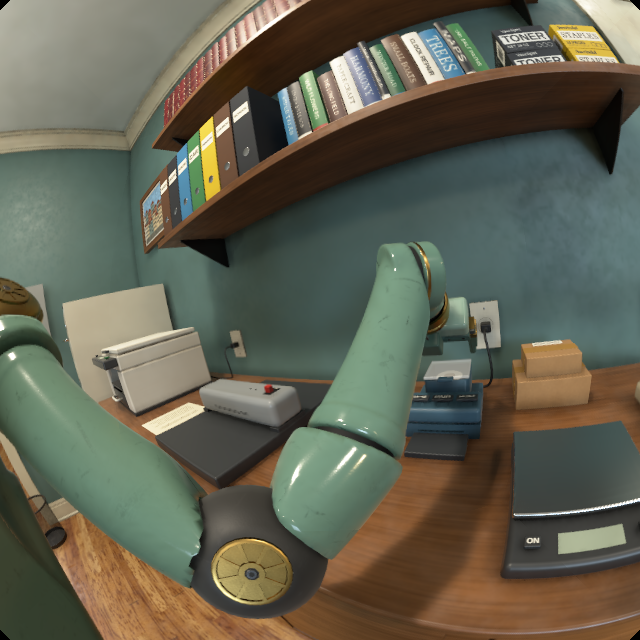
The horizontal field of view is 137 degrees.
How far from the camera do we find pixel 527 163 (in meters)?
0.416

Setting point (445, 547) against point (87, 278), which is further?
point (87, 278)

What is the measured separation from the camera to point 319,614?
0.826ft

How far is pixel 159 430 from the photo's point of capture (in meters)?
0.630

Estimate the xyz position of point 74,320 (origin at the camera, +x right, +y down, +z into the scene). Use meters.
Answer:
(-1.219, 0.002, 0.938)

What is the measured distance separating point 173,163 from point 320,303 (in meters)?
0.751

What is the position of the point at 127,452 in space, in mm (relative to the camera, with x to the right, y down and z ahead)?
(-109, 75, 111)

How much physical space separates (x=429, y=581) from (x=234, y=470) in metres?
0.350

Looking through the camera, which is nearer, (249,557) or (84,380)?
(249,557)

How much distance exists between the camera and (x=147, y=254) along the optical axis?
60.50 inches

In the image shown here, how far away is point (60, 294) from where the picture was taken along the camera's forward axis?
1.195 m

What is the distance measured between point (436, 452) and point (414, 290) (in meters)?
0.283

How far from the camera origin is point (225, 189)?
599 millimetres

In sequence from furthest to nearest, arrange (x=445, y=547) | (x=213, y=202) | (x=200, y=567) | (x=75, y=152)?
1. (x=75, y=152)
2. (x=213, y=202)
3. (x=445, y=547)
4. (x=200, y=567)

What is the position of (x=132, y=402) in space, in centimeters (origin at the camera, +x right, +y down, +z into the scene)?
(-65.1, 28.7, 74.4)

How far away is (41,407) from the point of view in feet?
0.315

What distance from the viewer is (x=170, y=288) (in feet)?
4.588

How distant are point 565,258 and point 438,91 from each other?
1.492 feet

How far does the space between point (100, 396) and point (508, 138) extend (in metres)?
1.867

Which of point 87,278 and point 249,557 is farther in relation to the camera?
point 87,278

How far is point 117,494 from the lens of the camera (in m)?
0.089

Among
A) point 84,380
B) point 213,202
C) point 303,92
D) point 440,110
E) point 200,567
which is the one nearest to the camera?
point 200,567
